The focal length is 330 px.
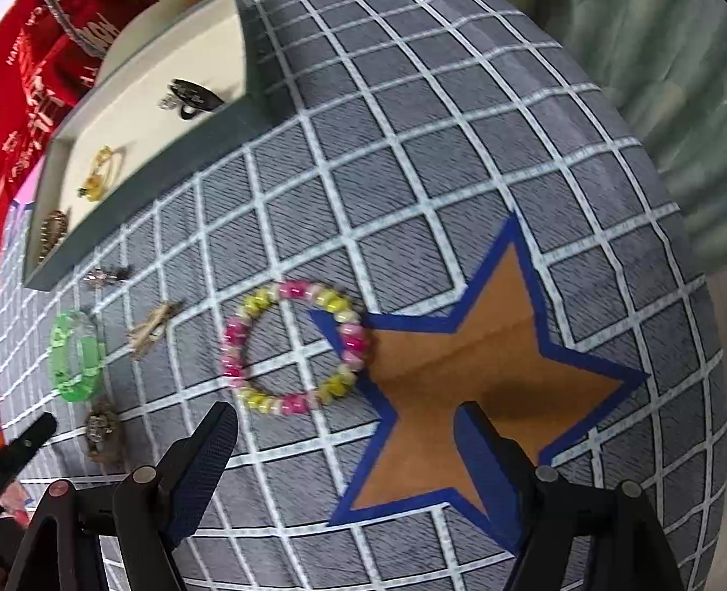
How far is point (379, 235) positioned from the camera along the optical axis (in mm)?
149

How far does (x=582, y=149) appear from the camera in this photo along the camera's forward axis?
5.18 inches

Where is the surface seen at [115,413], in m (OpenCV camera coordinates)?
(-0.171, 0.078, 0.171)

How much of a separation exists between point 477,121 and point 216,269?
159 millimetres

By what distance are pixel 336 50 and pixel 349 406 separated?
0.219m

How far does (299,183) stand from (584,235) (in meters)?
0.142

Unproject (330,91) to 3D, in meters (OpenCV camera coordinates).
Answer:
(-0.018, -0.123, 0.173)

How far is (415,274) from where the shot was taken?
142 millimetres

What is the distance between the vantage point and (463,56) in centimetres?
15.7

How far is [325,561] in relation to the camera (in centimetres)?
12.6

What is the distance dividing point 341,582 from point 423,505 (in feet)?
0.212

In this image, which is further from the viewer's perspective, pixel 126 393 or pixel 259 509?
pixel 126 393

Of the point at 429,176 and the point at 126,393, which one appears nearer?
the point at 429,176

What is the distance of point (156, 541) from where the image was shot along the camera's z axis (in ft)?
0.141

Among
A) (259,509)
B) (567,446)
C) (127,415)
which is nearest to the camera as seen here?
(567,446)

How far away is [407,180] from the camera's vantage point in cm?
15.1

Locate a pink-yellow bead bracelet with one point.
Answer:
[296,348]

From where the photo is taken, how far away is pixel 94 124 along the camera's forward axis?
250mm
